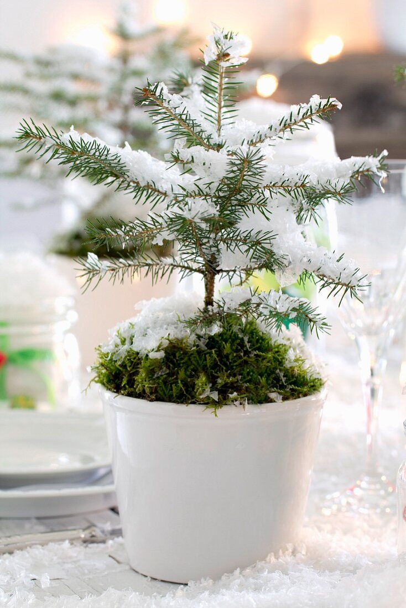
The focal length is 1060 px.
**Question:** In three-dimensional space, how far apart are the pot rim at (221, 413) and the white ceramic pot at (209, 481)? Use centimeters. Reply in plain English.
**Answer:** The Euclidean distance from the pot rim at (221, 413) to the white ceramic pot at (209, 481) measures 4.1 cm.

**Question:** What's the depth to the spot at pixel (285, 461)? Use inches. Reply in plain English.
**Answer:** From where the picture was taken, the spot at pixel (285, 461) is about 23.6 in away.

